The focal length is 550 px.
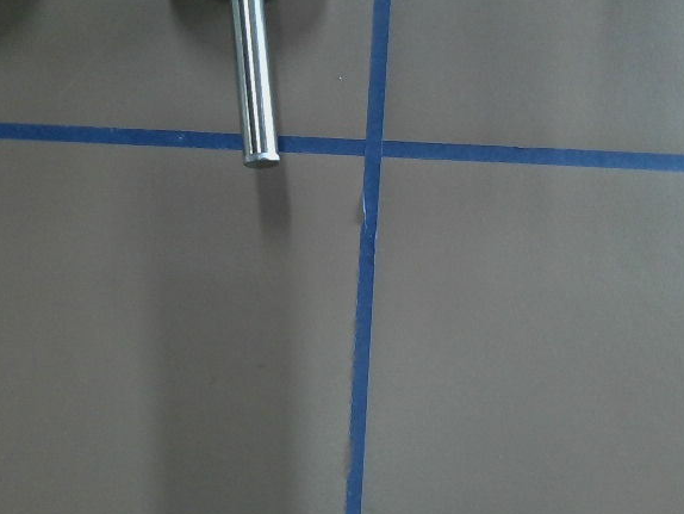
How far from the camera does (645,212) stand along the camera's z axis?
33.1 centimetres

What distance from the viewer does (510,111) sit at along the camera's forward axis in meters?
0.331

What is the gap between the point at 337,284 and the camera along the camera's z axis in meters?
0.343

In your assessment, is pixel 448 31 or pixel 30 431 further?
pixel 30 431

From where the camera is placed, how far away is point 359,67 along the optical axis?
334mm

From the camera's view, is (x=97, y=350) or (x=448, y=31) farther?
(x=97, y=350)

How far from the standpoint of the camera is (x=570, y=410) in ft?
1.115

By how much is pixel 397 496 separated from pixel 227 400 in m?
0.123

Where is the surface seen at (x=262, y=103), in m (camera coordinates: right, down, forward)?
(-0.041, -0.080, 0.286)

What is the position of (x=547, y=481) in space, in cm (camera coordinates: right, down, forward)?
(12.9, 14.0, 34.3)

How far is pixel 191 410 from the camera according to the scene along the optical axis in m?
0.352

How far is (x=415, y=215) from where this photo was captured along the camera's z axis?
33.8 centimetres

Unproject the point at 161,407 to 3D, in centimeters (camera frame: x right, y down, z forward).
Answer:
(-11.4, 9.5, 35.3)

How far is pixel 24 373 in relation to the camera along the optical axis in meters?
0.355

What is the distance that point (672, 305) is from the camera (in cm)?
33.3

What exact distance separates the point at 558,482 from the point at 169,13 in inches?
14.82

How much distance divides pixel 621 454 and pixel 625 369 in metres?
0.054

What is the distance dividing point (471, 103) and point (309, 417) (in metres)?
0.219

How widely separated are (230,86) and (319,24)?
6.6 cm

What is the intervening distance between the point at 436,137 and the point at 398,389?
15.7 cm
